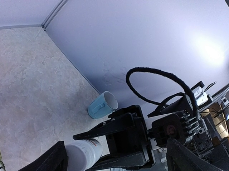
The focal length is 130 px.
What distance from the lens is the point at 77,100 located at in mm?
503

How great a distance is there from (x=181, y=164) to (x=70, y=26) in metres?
0.754

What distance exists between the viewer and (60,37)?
67.0 centimetres

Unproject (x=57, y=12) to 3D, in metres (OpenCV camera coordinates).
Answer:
(-0.339, -0.435, 0.610)

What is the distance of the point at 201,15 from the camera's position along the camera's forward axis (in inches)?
19.09

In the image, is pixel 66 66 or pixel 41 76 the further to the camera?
pixel 66 66

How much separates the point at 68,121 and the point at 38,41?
0.400 m

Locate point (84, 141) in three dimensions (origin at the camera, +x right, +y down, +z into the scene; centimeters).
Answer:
(-3.0, 5.6, 11.6)

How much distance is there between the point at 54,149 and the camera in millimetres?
76

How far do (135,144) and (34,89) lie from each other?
0.362 m

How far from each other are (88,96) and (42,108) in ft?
0.839

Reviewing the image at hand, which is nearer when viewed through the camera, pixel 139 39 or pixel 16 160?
pixel 16 160

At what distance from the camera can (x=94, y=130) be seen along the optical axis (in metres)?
0.143

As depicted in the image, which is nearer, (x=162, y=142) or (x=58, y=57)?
(x=162, y=142)

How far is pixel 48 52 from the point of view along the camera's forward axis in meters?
0.522

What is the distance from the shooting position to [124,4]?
21.60 inches

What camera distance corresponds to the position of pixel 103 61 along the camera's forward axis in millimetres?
685
